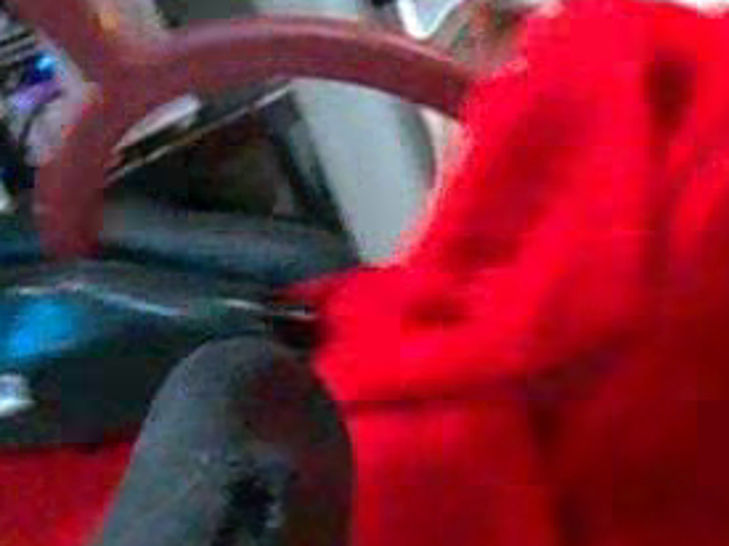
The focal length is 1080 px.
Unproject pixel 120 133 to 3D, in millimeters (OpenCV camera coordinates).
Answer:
(-30, -17, 141)

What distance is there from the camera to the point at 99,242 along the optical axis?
15.7 centimetres

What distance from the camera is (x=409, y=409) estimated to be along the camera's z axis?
13.2cm

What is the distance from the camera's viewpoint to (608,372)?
0.403 feet

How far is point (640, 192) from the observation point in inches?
4.49

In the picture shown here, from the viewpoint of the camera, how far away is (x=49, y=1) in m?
0.129

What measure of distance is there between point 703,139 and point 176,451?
0.222 ft

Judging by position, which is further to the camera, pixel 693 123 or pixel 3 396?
pixel 3 396

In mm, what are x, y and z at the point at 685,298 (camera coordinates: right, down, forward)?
(37, 3, 117)

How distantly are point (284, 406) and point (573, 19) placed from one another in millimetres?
58

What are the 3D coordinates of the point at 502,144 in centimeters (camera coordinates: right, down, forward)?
(1.5, -1.4, 11.8)

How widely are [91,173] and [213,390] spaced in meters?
0.067

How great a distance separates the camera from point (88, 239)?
6.13 inches

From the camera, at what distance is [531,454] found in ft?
0.427

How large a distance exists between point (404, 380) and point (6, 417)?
61 millimetres

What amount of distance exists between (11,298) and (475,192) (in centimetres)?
7.0

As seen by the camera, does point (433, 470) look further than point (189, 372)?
Yes

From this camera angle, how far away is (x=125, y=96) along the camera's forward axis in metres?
0.136

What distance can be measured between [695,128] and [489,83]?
24 mm

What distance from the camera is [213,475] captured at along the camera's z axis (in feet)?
0.246

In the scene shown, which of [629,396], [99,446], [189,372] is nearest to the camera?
[189,372]

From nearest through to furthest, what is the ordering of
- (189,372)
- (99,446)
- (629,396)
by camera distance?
1. (189,372)
2. (629,396)
3. (99,446)
